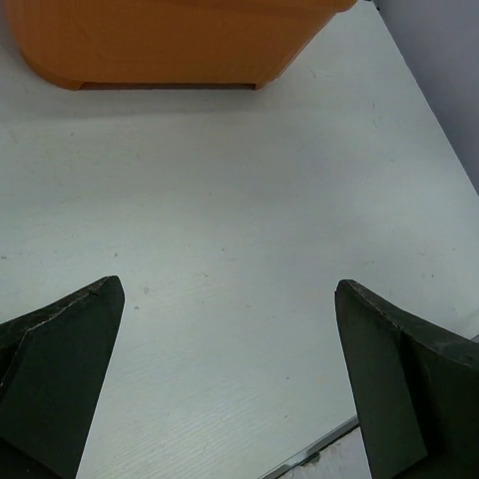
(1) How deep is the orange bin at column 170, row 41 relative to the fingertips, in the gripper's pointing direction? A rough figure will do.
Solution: ~32 cm
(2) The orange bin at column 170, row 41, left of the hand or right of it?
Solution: Left
